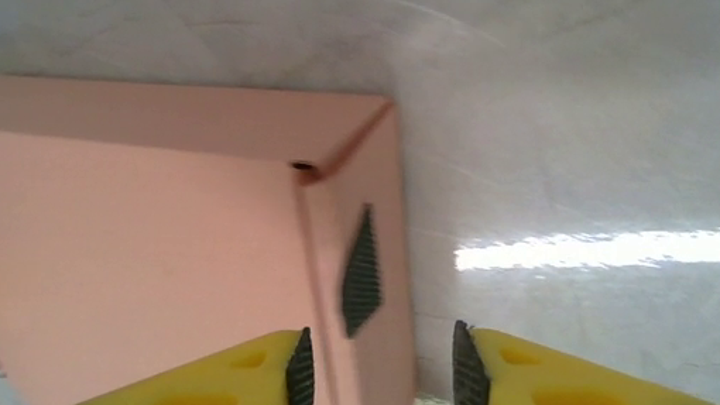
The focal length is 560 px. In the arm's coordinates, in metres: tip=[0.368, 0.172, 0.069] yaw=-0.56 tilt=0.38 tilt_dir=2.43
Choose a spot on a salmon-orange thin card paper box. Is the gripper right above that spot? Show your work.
Salmon-orange thin card paper box: at (130, 230)
Going straight down, the gripper lands at: (464, 201)
Error right in the image ≈ -0.072 m
Error up in the image ≈ 0.000 m
Image right, in the arm's axes = (cos(yaw), sin(yaw)) = (cos(-0.56), sin(-0.56)) = (0.847, -0.531)
Image up, in the arm's axes = (-sin(yaw), cos(yaw)) = (0.531, 0.847)
Move = error right * image right + error up * image up = -0.072 * (0.847, -0.531) + 0.000 * (0.531, 0.847) = (-0.061, 0.038) m
Goal = tip + move = (0.368, 0.172) + (-0.061, 0.038) = (0.307, 0.210) m
Distance to move = sqrt((-0.061)^2 + 0.038^2) = 0.072 m
Lined up (within 0.02 m)? 0.072 >= 0.02, so no
